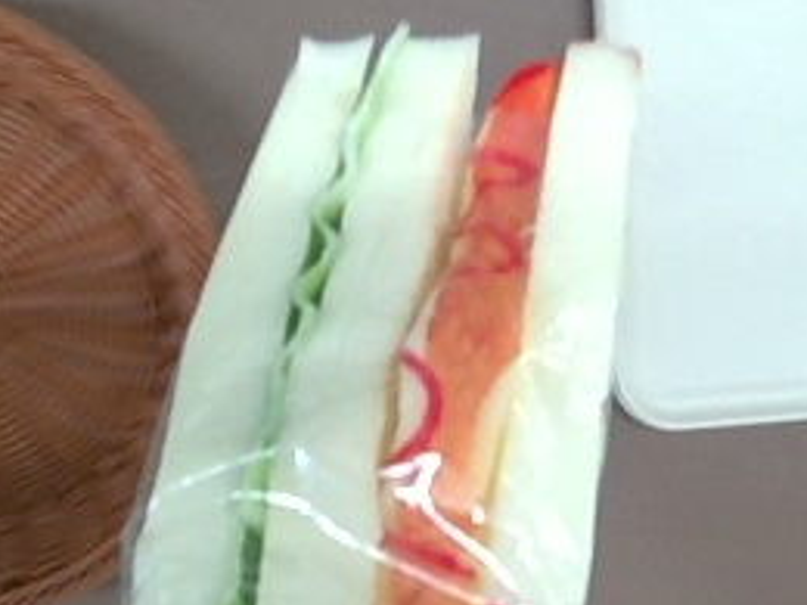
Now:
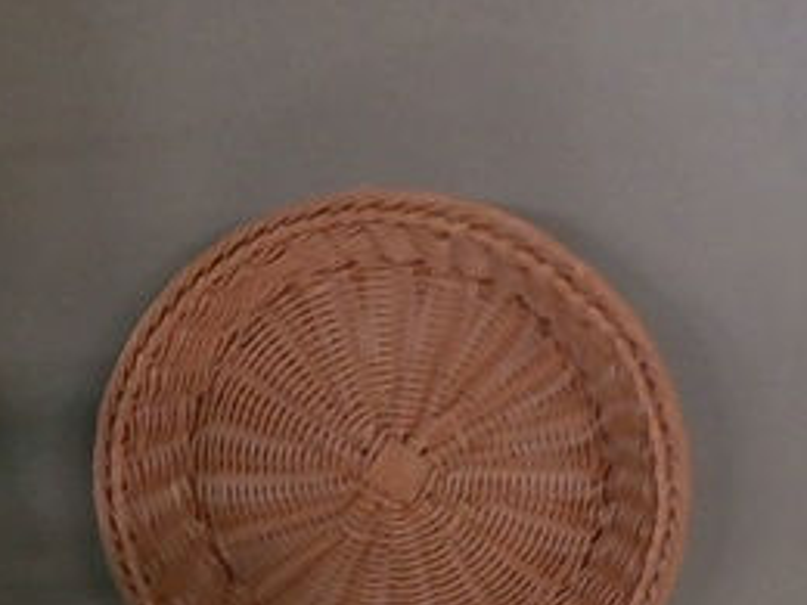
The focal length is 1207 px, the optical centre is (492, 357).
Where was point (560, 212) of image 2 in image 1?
[76, 0]
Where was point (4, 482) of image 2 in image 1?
out of view
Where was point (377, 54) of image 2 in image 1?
out of view
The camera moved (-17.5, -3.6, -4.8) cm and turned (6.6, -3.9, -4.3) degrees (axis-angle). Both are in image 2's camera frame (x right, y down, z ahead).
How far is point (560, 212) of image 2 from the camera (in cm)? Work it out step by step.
Match in image 1: (76, 0)
Lens distortion: small
Corrected for the turn = (76, 0) rotated by (-6.6, 3.9, 4.3) degrees = (197, 127)
Shift in x = 197 - 560 = -363 px
Pixels from centre = 197 - 492 = -295 px
Depth = (focal length * move right - pixels from centre * move ahead) / shift = (1207 * (-17.5) - (-295) * (-4.8)) / (-363) = (-21122.5 - 1416) / (-363) = -22538.5 / (-363) = 62.1 cm
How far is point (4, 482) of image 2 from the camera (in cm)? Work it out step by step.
Match in image 1: out of view, so can't triangulate
Depth by eye ~ 65.3 cm
